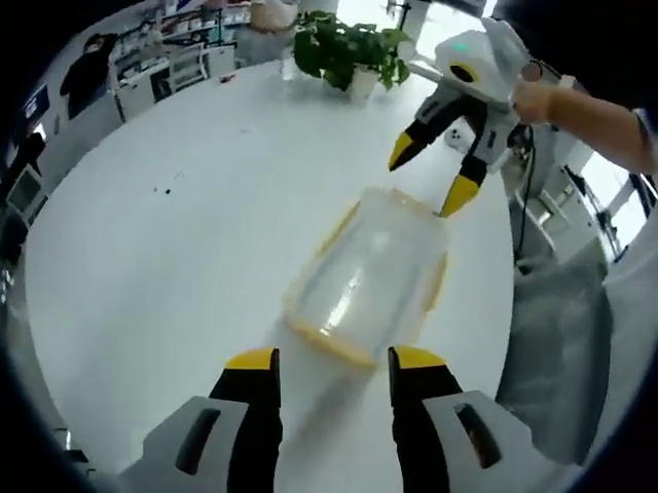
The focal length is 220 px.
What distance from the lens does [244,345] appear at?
192 millimetres

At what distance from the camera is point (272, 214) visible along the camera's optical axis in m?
0.28

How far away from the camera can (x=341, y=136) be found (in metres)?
0.42

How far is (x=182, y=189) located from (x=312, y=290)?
26.4 cm

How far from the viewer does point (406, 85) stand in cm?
85.0

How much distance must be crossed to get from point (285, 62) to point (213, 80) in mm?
337

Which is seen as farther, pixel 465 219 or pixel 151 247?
pixel 465 219

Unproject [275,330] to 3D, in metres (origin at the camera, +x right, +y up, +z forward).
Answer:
(-0.061, -0.085, 0.208)

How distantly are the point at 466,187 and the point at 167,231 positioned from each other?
36.4 centimetres

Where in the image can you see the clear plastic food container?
[367, 277]

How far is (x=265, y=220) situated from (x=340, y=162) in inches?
6.92

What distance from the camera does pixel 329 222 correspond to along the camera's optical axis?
291 millimetres

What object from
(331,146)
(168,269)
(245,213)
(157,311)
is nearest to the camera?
(157,311)

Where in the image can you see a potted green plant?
(350,46)

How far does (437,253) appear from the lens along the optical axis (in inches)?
11.64

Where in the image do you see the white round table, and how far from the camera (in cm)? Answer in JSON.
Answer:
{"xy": [185, 247], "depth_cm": 23.5}

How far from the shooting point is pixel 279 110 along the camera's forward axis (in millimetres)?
455

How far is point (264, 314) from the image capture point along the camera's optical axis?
214mm

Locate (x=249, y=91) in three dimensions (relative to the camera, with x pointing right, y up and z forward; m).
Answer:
(-0.266, 0.487, 0.519)

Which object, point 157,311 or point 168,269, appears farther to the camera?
point 168,269
